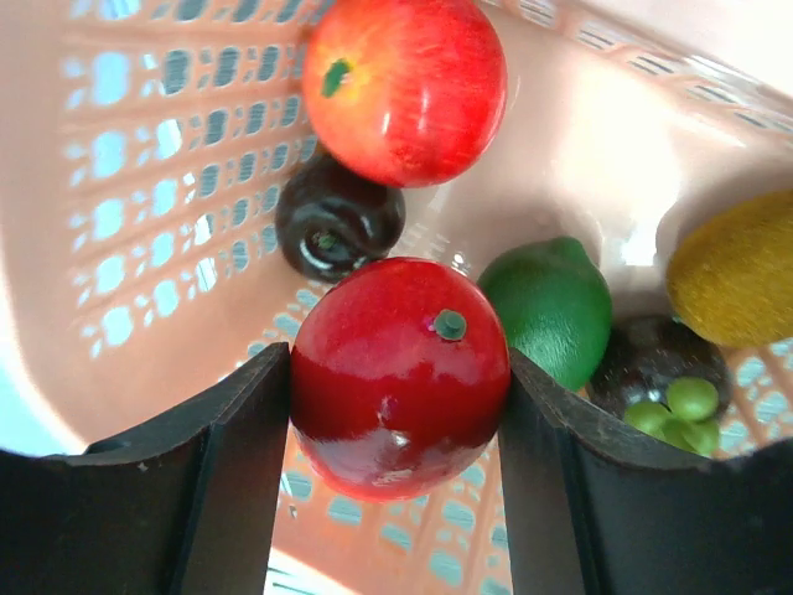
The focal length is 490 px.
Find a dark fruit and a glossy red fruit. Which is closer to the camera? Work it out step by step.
Dark fruit: at (337, 229), depth ≈ 22.3 cm
Glossy red fruit: at (384, 409), depth ≈ 10.8 cm
Compare the depths: 10.8 < 22.3
Answer: glossy red fruit
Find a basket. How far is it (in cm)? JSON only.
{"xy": [161, 186], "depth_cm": 18.1}
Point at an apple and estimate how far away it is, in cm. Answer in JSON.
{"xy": [403, 81], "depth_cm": 16.5}
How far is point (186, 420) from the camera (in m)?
0.09
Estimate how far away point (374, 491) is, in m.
0.12
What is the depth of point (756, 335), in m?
0.20
